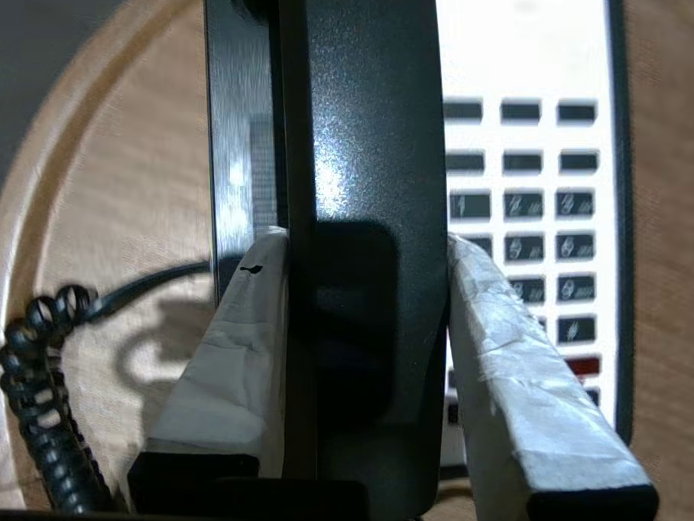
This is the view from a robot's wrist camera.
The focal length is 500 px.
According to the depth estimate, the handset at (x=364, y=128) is 12cm from the camera.
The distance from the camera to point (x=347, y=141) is 12cm.
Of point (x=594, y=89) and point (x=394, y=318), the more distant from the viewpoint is point (x=594, y=89).
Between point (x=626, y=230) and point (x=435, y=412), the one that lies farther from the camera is point (x=626, y=230).
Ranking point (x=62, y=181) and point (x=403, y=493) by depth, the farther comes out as point (x=62, y=181).
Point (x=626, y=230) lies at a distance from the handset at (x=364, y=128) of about 13cm.
